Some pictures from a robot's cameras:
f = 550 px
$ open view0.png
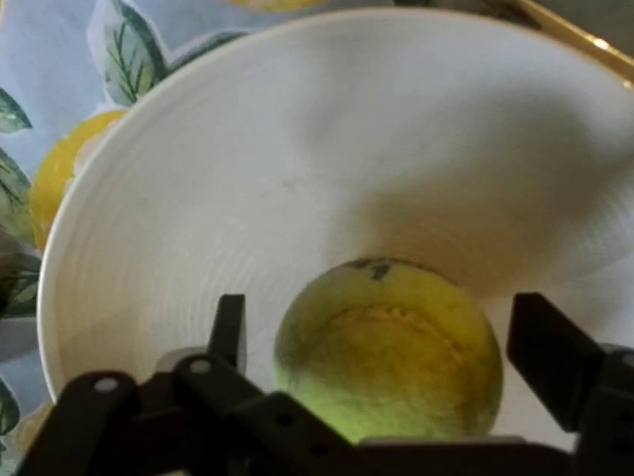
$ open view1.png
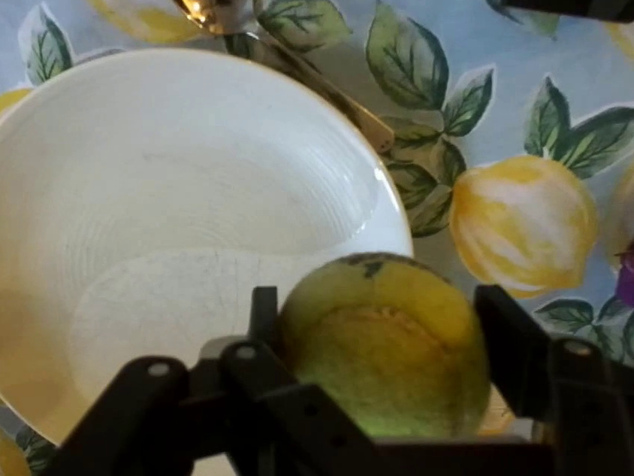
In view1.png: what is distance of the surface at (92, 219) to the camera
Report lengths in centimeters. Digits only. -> 25.9
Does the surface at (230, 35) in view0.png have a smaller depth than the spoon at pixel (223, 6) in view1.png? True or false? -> True
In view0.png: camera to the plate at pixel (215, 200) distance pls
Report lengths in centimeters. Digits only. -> 17.2
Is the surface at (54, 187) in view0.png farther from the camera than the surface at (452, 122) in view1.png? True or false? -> False
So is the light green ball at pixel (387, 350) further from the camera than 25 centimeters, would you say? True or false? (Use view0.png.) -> False
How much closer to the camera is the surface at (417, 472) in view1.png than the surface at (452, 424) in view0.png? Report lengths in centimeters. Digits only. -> 4.1
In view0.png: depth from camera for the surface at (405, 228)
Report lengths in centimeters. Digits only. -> 18.1
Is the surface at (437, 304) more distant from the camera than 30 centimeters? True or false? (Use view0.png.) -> False
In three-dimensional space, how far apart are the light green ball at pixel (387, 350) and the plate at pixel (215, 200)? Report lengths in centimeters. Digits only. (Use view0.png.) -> 7.4
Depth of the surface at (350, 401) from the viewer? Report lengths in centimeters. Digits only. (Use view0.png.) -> 13.4
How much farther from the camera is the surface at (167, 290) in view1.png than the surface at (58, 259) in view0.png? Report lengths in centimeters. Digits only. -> 11.5
